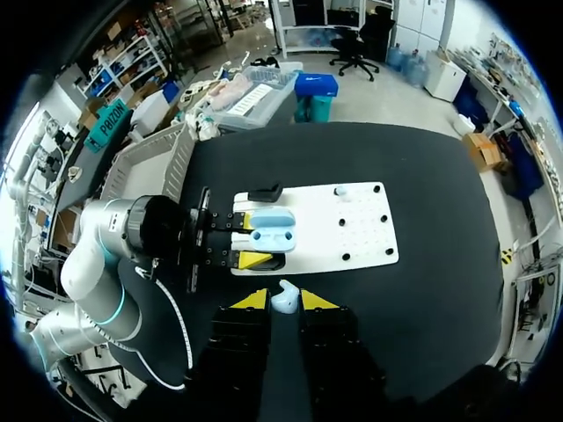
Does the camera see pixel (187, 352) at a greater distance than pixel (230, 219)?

Yes

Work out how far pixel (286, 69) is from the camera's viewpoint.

112.5 centimetres

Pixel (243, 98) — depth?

66.0 centimetres

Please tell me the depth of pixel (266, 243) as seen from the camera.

19.2 centimetres

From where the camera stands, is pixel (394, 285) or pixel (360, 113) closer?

Pixel (394, 285)

